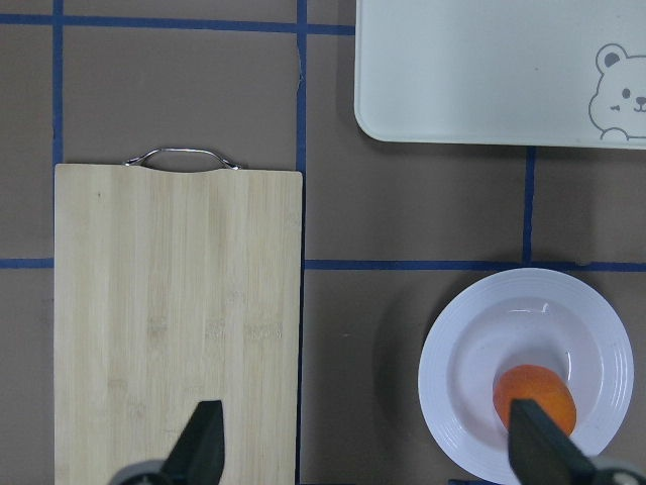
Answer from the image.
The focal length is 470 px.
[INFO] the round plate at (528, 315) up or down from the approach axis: down
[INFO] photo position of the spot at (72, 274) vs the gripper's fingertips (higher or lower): higher
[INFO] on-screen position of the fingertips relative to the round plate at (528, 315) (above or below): below
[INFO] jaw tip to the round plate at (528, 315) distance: 38.3 cm
